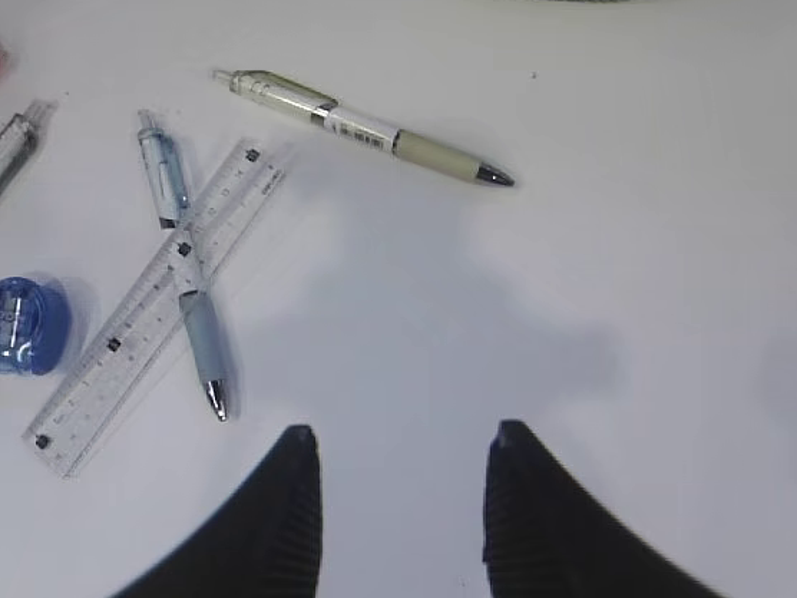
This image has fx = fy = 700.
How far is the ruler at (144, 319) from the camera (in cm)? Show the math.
Real span ≈ 16.1 cm
Edge pixels: (45, 461), (263, 150)
Span in pixels = √((263 − 45)² + (461 − 150)²) = 380 px
Distance = focal length × real span / span in pixels = 700 × 16.1 / 380 = 29.7 cm
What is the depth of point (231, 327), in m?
0.300
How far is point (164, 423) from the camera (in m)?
0.293
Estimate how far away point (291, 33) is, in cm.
33.7
